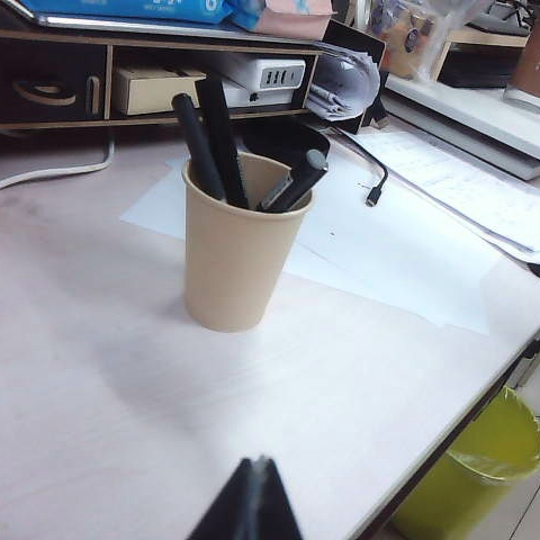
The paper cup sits 188 millimetres from the gripper's fingertips.
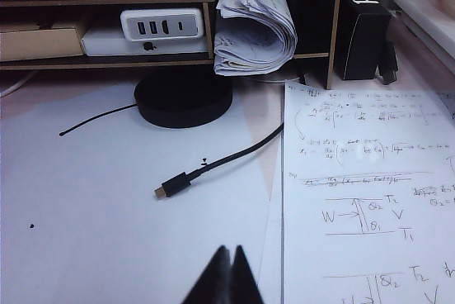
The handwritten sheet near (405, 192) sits 227 millimetres from the gripper's fingertips.
